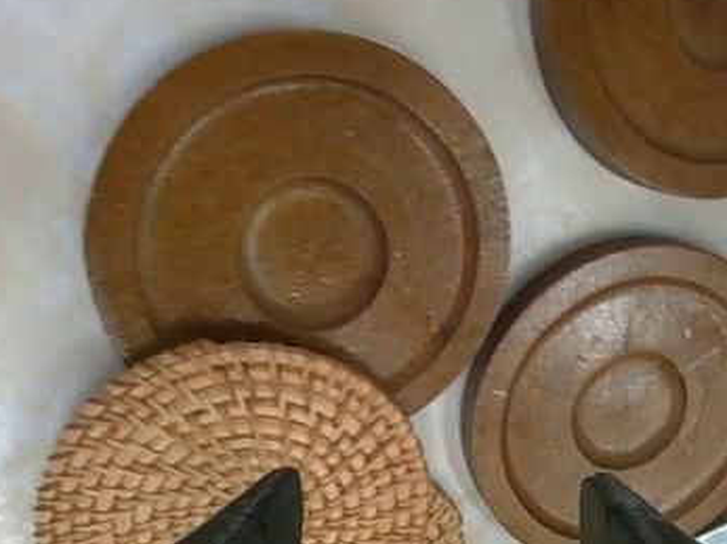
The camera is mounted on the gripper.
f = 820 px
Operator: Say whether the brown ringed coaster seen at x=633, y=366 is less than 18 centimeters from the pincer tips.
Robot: Yes.
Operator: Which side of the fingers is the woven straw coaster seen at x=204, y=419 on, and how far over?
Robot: Left by 2.4 inches.
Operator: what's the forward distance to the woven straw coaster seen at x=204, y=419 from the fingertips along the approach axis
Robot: 2.0 inches.
